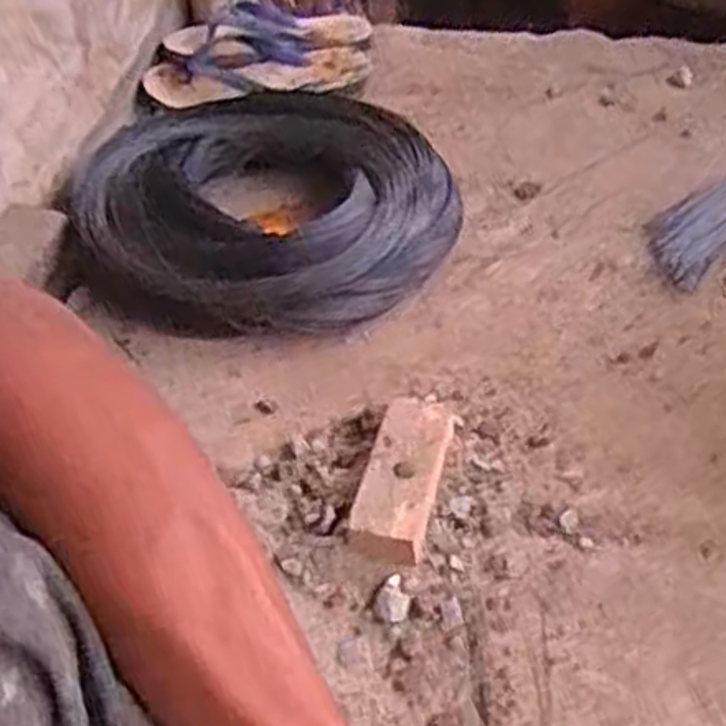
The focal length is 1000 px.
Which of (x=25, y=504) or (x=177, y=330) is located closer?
(x=25, y=504)

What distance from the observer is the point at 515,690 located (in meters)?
0.666

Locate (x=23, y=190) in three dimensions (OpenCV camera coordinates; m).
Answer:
(-0.312, -0.158, 0.951)

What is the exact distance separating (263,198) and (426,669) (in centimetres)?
52.6

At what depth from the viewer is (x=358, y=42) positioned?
1.200 meters

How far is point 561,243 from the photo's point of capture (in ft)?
3.229

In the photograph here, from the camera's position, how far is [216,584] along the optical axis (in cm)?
25.9

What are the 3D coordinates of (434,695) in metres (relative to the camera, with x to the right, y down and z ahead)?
(0.049, 0.227, 0.664)

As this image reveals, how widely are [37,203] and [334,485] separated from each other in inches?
16.57

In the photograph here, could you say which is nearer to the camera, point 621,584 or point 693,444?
point 621,584

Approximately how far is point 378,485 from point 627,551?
0.195 m

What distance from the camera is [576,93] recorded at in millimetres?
1137

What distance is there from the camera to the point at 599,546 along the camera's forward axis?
2.431ft

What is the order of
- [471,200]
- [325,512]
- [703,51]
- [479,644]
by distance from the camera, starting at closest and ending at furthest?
[479,644] < [325,512] < [471,200] < [703,51]

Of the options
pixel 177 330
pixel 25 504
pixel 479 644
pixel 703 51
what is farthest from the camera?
pixel 703 51

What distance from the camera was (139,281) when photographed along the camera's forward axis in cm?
92.3

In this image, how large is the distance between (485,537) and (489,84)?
24.32 inches

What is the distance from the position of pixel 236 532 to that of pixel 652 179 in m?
0.875

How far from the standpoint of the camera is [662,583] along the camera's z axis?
0.713m

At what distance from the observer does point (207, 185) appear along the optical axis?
39.67 inches

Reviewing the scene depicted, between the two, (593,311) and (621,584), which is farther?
(593,311)

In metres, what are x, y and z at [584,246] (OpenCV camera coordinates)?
(0.218, -0.113, 0.974)

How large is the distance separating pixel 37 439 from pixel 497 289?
2.302 ft
